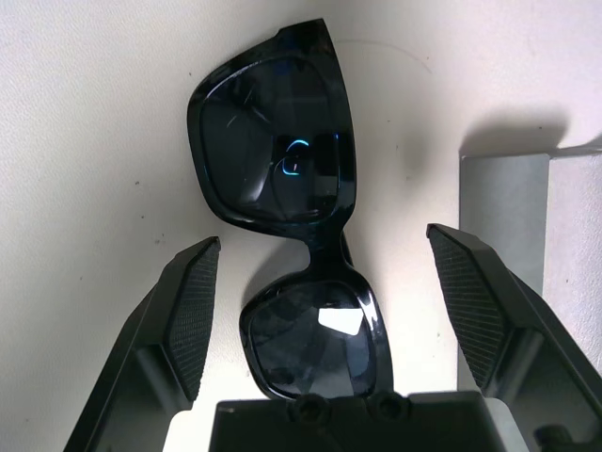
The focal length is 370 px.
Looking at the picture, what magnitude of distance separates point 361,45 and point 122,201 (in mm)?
99

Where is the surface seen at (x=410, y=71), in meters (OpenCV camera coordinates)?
(0.043, -0.058, 0.138)

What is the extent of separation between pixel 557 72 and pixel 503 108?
29 millimetres

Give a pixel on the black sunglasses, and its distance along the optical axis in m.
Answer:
(293, 234), 0.132 m

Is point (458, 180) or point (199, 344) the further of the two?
point (458, 180)

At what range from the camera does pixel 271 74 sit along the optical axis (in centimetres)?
11.9

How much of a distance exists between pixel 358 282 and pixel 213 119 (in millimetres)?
75

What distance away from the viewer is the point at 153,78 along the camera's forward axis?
118 mm

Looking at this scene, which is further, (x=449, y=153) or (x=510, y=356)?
(x=449, y=153)

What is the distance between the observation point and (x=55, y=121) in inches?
4.46

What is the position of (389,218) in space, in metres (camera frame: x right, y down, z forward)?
(0.037, -0.003, 0.147)

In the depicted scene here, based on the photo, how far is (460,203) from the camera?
153 millimetres

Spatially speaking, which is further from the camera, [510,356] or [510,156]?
[510,156]

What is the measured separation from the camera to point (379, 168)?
0.466 feet

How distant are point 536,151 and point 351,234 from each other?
90mm

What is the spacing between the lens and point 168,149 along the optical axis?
12.3 centimetres

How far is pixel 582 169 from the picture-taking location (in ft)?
0.536

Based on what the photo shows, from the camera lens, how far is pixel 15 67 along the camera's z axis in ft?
0.355
